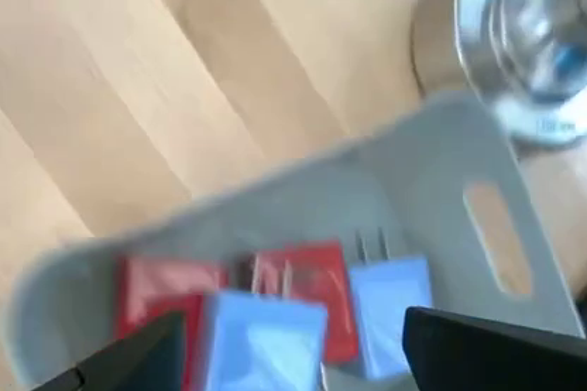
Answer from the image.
[INFO] measured depth of the light-blue plug block at (264, 333) (inches): 6.8
[INFO] the grey tray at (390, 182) lateral position vs fingertips (inches): 2.5 right
[INFO] the grey tray axial distance ahead of gripper (inches): 6.2
[INFO] the red block at (318, 283) left/right of gripper: right
[INFO] Aim at the light-blue plug block at (264, 333) image vertical direction: down
[INFO] lens-to-red block at (318, 283) distance (inches): 8.2
